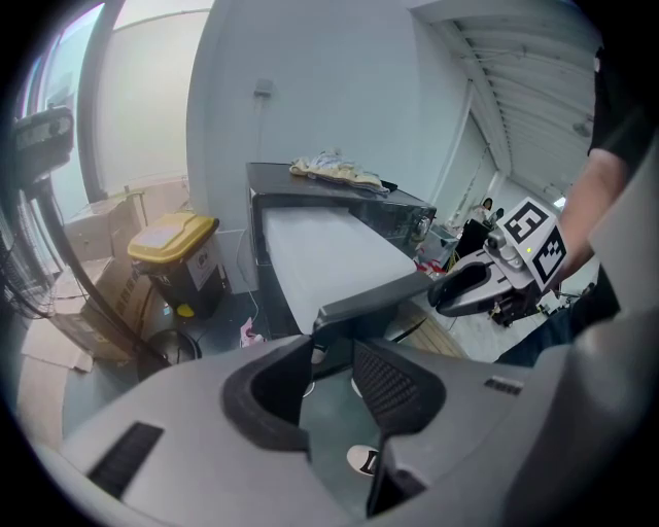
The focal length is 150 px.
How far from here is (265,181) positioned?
0.280 meters

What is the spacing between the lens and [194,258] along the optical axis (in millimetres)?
591

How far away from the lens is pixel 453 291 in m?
0.193

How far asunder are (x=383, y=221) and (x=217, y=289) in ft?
3.445

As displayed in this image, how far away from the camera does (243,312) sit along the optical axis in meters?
0.900

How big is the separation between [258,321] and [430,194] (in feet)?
7.330

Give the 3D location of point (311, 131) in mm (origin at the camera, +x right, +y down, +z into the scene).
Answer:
(-112, -749, 726)

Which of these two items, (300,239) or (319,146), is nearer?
(300,239)

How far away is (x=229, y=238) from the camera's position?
2.422 ft

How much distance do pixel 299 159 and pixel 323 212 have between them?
339 millimetres

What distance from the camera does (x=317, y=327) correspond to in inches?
3.83

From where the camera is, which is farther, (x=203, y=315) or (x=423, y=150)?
(x=423, y=150)

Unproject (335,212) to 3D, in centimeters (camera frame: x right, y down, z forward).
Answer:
(0.7, -9.1, 27.6)

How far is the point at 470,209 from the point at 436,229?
2.766m

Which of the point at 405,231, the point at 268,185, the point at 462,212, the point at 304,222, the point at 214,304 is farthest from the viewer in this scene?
the point at 462,212

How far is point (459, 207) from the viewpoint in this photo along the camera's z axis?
9.235 ft

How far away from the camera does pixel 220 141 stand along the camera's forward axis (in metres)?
0.566

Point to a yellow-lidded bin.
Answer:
[170,242]
